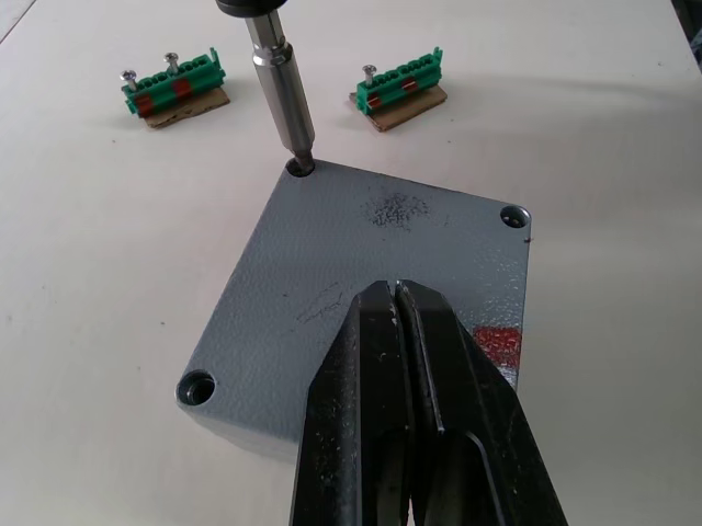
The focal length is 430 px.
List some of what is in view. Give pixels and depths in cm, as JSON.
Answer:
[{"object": "lid", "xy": [318, 258], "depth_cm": 10.8}]

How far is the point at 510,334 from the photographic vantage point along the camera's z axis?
9.9 cm

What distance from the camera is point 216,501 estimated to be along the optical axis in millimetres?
132

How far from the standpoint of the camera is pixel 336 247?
0.360 feet

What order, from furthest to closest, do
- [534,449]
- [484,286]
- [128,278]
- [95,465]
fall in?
[128,278], [95,465], [484,286], [534,449]

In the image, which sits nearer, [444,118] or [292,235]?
[292,235]

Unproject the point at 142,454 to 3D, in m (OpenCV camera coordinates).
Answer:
(-0.068, 0.062, 0.138)

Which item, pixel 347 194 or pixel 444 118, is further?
pixel 444 118

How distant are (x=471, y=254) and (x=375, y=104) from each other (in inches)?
4.67

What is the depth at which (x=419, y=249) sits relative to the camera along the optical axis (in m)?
0.112

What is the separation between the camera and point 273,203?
0.117 meters

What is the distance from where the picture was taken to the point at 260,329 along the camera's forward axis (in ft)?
0.330

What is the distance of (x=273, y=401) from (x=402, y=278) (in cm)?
4.1

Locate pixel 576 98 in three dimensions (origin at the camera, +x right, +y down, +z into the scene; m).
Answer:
(0.118, -0.086, 0.225)

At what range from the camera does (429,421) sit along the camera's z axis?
0.198 feet

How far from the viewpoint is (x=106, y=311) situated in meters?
0.162
